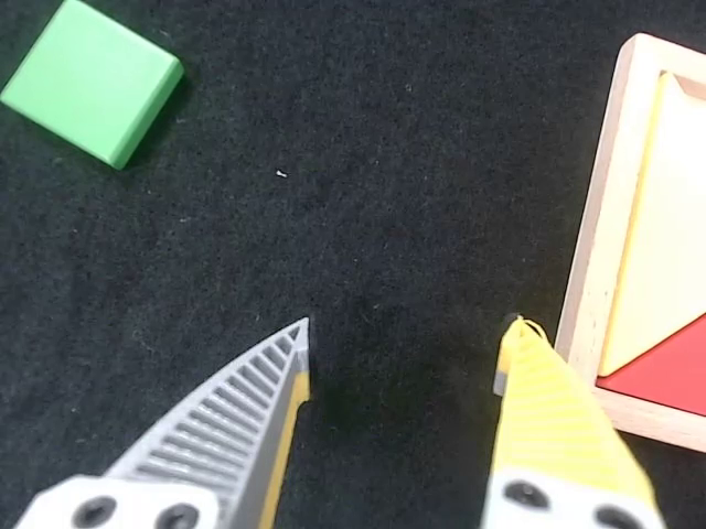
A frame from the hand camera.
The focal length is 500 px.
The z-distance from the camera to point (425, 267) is 15 cm.
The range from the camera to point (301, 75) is 15 cm.
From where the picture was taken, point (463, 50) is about 16 cm away.
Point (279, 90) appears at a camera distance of 15 cm.
